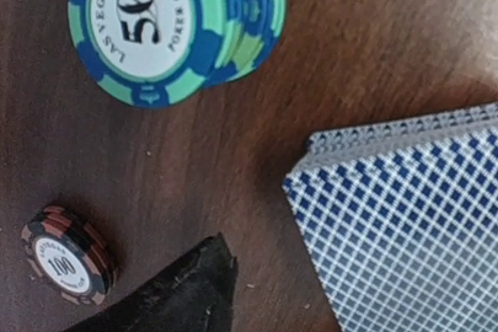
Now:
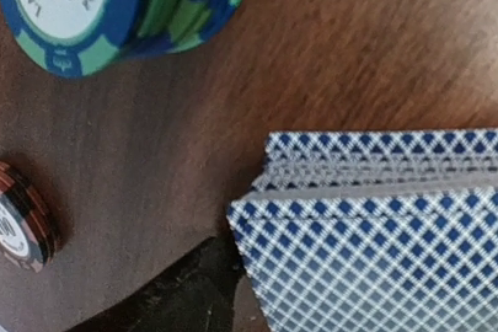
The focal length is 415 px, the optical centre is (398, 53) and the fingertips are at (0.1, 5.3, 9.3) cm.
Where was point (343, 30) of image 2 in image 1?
[364, 45]
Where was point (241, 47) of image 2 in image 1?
[284, 69]
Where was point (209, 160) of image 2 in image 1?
[263, 166]
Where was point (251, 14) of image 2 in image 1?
[290, 42]
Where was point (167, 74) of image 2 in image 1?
[222, 99]
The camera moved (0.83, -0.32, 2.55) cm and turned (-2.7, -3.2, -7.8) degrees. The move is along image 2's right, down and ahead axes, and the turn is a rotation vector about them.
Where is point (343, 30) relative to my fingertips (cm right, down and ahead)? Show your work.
In image 1: (364, 45)
Lens distortion: small
Corrected for the turn = (364, 45) rotated by (2.7, 3.2, 7.8) degrees = (390, 23)
Shift in x = 390 − 343 = 47 px
Pixels from centre = 390 − 398 = -8 px
Depth = (focal length × move right − pixels from centre × move ahead) / shift = (415 × 0.83 − (-8) × 2.55) / 47 = (344.45 − (-20.4)) / 47 = 364.85 / 47 = 7.8 cm
Right of the camera = (x − centre x) × depth / focal length = (343 − 398) × 7.8 / 415 = -1.0 cm
Down from the camera = (y − centre y) × depth / focal length = (30 − 53) × 7.8 / 415 = -0.4 cm
Offset = (right, down, depth) − fingertips = (-1.0, -0.4, 7.8) − (0.1, 5.3, 9.3) = (-1.1, -5.7, -1.5) cm
Between the fingers? no
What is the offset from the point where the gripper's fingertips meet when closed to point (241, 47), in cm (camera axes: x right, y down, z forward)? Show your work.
In image 1: (284, 69)
Lens distortion: small
Corrected for the turn = (284, 69) rotated by (2.7, 3.2, 7.8) degrees = (309, 36)
Shift in x = 309 − 241 = 68 px
Pixels from centre = 309 − 398 = -89 px
Depth = (focal length × move right − pixels from centre × move ahead) / shift = (415 × 0.83 − (-89) × 2.55) / 68 = (344.45 − (-226.95)) / 68 = 571.4 / 68 = 8.4 cm
Right of the camera = (x − centre x) × depth / focal length = (241 − 398) × 8.4 / 415 = -3.2 cm
Down from the camera = (y − centre y) × depth / focal length = (47 − 53) × 8.4 / 415 = -0.1 cm
Offset = (right, down, depth) − fingertips = (-3.2, -0.1, 8.4) − (0.1, 5.3, 9.3) = (-3.3, -5.4, -0.9) cm
Between the fingers? no
